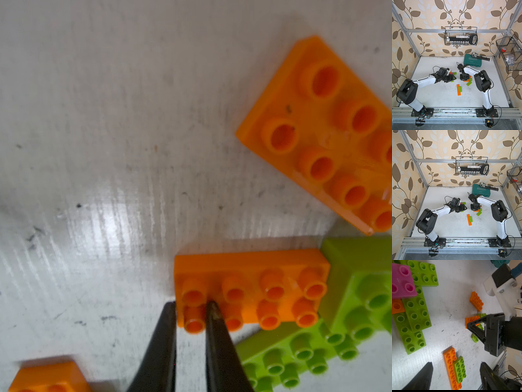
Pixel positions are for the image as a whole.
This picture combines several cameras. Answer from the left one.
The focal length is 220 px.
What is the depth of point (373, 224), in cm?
7.9
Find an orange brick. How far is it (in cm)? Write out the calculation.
Position in the image: (251, 288)
Endpoints: (175, 295), (327, 287)
Span in pixels = sqrt((327 - 175)^2 + (295 - 287)^2) = 152 px
Real span ≈ 6.2 cm
Depth = focal length * real span / span in pixels = 220 * 6.2 / 152 = 9.0 cm
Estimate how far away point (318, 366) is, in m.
0.120
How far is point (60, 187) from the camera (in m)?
0.086
